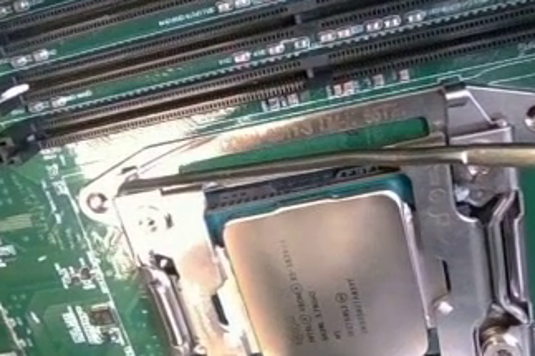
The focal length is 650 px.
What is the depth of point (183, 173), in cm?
13.9
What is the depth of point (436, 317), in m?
0.139
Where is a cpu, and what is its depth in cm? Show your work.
Pixel: (345, 285)
Opposite edges: (236, 288), (420, 259)
Apparent size = √((420 − 236)² + (288 − 259)²) = 186 px
Physical size ≈ 4.0 cm
Distance from the camera = focal length × physical size / apparent size = 650 × 4.0 / 186 = 14.0 cm
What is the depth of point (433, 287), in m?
0.138
